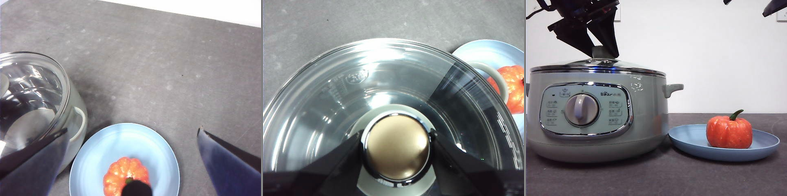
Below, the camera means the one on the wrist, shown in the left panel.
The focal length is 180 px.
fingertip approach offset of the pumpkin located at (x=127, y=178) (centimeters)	12
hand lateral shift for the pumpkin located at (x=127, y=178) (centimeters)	1 left
